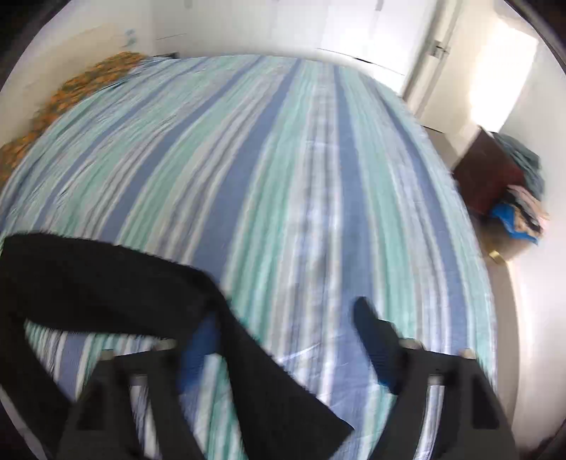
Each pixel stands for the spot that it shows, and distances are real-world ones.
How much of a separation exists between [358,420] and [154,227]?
0.408 m

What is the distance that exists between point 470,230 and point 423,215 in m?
0.186

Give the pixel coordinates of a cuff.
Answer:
(318, 418)

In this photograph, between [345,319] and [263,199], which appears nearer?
[345,319]

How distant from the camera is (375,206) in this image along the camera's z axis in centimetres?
37.5

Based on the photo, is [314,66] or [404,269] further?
[314,66]

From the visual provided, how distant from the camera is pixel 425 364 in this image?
2.50 inches

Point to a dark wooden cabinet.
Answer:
(488, 180)

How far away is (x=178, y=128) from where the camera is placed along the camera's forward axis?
1.497 ft

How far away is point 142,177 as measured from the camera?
1.168 feet

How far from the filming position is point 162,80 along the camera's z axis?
2.263ft

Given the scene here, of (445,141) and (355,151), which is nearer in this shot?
(355,151)

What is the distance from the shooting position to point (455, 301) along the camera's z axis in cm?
29.1

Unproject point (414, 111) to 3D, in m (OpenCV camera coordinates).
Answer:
(1.315, -1.325, 1.658)

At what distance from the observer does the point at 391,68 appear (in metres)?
1.241

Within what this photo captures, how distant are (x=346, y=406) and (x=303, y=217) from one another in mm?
284

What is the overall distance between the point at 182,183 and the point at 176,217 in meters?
0.078

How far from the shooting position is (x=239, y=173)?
37.9cm

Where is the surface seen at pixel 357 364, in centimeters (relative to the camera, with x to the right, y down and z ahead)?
(9.1, 15.9, 23.7)

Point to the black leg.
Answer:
(142,283)
